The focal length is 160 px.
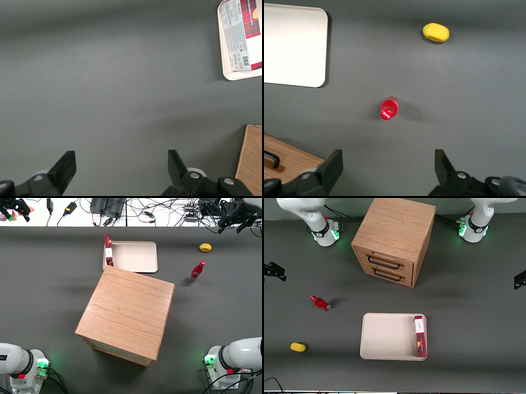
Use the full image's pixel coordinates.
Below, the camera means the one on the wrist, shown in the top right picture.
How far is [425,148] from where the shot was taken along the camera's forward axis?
0.570 meters

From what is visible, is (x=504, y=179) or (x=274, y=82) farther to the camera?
(x=274, y=82)

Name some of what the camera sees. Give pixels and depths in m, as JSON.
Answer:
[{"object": "wooden two-drawer cabinet", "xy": [285, 161], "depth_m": 0.497}, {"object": "cream-beige tray", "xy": [293, 44], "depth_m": 0.543}, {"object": "coke bottle", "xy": [389, 108], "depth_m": 0.394}]

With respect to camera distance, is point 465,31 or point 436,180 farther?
point 436,180

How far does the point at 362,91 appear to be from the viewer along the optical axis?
21.82 inches

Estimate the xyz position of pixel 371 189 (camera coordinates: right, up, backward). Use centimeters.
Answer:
(-9.5, -34.6, -59.3)

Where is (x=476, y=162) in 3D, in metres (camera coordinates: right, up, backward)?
(0.290, -0.235, -0.571)

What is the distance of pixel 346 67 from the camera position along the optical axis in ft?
1.793

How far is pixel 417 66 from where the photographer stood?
540 millimetres

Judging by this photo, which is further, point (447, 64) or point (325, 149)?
point (325, 149)

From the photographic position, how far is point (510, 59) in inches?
20.84

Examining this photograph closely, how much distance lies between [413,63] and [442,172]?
464 millimetres

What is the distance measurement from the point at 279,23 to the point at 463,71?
0.650 m

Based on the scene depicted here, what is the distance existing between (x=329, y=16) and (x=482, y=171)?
2.528ft

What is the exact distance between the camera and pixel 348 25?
531mm

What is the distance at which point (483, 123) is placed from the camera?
21.86 inches

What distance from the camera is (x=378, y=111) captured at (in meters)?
0.560

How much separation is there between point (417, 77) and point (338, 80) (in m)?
0.276
